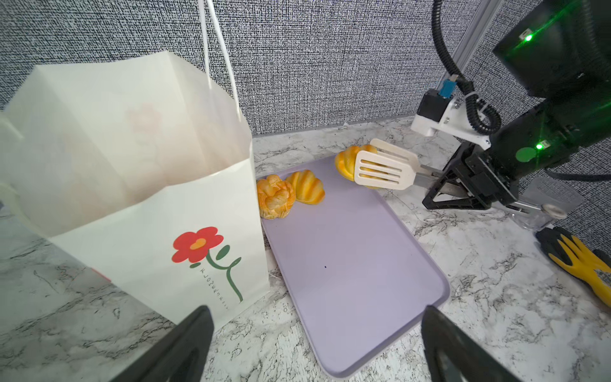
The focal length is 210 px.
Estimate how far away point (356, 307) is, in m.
0.345
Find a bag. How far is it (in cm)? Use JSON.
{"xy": [128, 165], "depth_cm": 27.7}
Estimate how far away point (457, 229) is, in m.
0.468
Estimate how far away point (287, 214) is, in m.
0.425
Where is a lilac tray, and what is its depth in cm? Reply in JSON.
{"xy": [363, 279], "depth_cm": 37.4}
